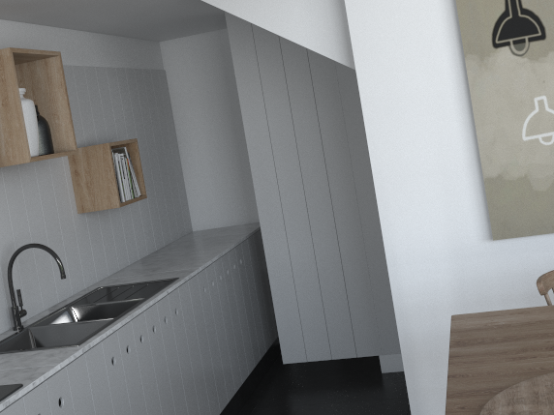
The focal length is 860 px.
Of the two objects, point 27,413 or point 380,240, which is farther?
point 380,240

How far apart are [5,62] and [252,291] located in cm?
251

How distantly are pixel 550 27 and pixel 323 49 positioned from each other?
3.28 feet

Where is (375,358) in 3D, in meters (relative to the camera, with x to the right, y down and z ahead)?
(0.62, 0.95, 5.51)

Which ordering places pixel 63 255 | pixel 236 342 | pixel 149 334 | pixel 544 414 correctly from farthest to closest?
1. pixel 236 342
2. pixel 63 255
3. pixel 149 334
4. pixel 544 414

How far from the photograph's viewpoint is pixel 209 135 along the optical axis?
612 cm

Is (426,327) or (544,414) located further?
(426,327)

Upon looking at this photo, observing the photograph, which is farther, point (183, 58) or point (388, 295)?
point (183, 58)

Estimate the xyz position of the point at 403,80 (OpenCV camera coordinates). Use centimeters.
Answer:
(55, -56, 375)

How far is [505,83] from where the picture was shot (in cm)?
360

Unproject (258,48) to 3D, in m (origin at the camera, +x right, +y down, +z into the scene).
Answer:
(-0.12, -0.95, 5.08)

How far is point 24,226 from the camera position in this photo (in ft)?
13.0

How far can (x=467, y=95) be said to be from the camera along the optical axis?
3699 millimetres

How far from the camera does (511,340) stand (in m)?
2.43

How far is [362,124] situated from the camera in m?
5.01

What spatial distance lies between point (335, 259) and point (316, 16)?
1.71 m

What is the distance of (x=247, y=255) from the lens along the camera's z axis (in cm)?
548

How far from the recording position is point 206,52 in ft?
19.8

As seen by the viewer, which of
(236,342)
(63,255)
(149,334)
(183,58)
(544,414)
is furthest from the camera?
(183,58)

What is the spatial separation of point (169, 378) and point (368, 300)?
162cm

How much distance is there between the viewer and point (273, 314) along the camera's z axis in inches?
233

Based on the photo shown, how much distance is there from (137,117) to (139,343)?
2180mm

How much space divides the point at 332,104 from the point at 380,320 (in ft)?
4.30
